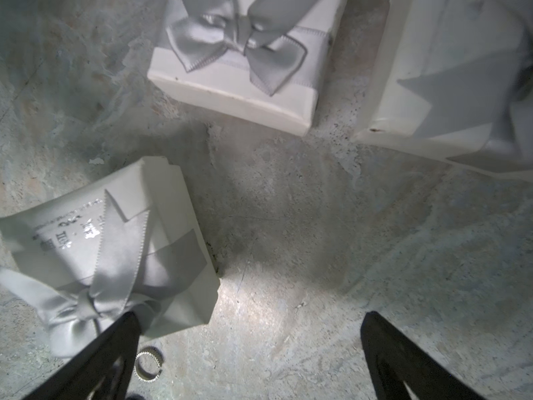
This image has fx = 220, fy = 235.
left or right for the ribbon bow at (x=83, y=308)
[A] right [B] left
B
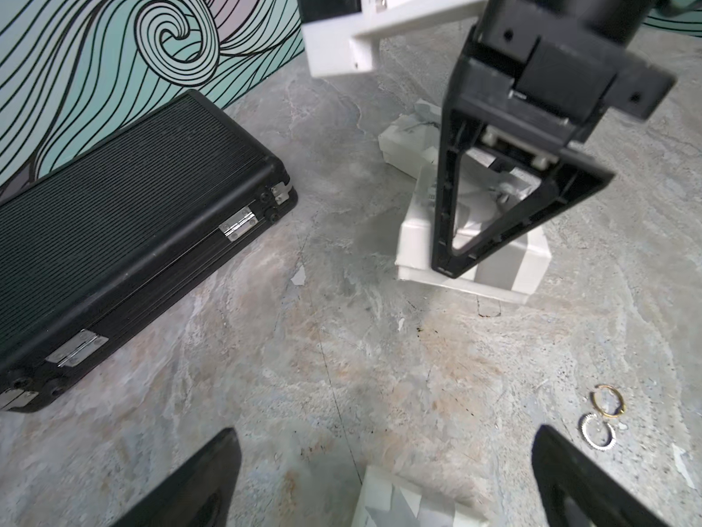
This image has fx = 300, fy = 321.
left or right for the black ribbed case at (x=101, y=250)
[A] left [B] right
A
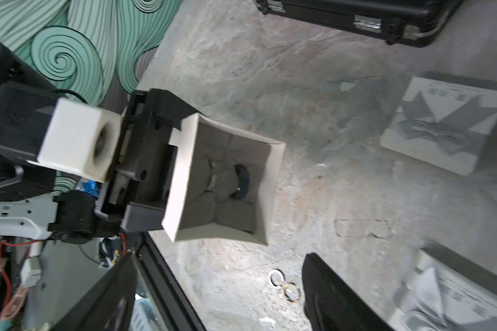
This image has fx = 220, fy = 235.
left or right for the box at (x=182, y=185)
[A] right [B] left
B
